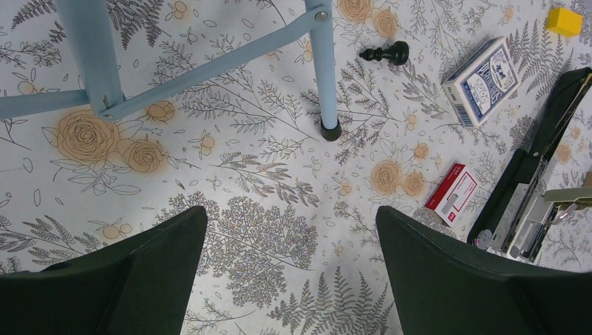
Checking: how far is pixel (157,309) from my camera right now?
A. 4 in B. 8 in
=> A. 4 in
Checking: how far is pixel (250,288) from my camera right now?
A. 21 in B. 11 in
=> B. 11 in
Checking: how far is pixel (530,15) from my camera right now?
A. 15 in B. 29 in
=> A. 15 in
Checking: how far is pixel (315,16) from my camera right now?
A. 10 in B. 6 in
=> B. 6 in
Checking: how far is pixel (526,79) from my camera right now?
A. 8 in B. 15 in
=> B. 15 in
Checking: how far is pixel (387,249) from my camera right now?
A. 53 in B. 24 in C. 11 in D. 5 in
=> D. 5 in
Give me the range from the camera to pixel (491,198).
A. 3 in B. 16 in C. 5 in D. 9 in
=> B. 16 in
